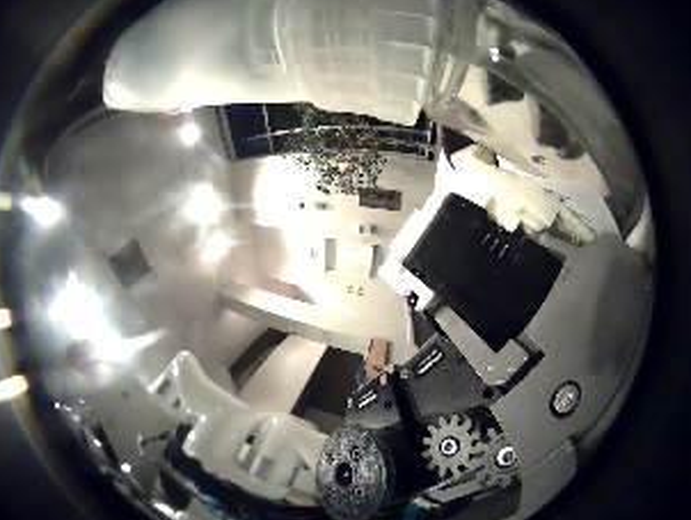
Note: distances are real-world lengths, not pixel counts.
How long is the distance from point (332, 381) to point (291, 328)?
2.275 metres

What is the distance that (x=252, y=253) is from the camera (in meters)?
4.247

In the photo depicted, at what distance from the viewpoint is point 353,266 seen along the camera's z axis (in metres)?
3.764

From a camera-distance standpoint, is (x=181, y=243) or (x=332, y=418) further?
(x=332, y=418)

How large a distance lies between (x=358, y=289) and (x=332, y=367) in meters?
2.487

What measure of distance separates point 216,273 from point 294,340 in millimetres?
2804

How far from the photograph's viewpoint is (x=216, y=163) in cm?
275.8

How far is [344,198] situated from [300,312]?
2.242 meters

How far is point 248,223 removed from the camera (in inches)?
143.04

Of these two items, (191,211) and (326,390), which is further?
(326,390)

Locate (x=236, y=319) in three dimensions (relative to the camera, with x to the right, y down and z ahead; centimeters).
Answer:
(-281.0, 155.0, 390.5)

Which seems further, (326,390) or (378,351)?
(326,390)

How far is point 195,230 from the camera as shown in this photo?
2672 mm

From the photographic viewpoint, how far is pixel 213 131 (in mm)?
2428

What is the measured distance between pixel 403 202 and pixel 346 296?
7.958 feet

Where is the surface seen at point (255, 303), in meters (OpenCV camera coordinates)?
(-1.857, 0.899, 3.271)

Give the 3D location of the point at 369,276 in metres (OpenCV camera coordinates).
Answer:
(0.520, 0.345, 3.734)

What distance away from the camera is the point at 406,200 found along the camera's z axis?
2728mm

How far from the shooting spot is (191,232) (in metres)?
2.578

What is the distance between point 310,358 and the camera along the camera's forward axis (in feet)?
13.717

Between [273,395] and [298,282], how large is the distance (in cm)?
284.0
